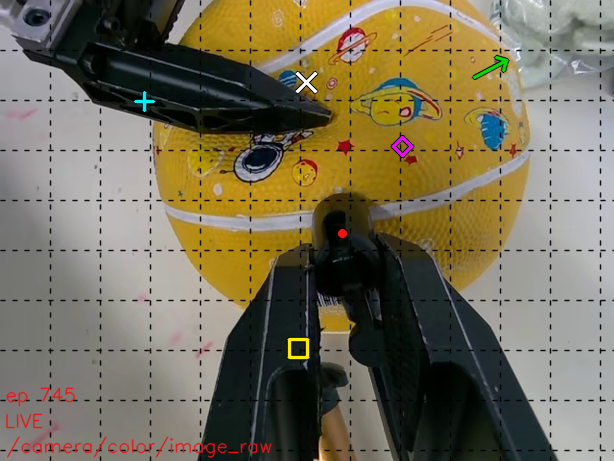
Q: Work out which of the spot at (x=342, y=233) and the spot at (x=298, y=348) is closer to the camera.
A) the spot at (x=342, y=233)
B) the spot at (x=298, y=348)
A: B)
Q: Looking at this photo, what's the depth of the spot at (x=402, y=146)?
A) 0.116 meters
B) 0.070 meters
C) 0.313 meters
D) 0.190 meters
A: A)
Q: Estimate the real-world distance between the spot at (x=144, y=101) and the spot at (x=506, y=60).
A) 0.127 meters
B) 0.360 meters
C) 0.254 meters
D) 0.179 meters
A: A)
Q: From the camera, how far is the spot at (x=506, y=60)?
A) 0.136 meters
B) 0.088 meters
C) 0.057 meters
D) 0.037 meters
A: A)
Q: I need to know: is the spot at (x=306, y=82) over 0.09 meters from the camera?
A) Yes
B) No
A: A)
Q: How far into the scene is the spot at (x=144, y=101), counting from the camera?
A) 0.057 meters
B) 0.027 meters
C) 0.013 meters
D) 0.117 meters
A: D)
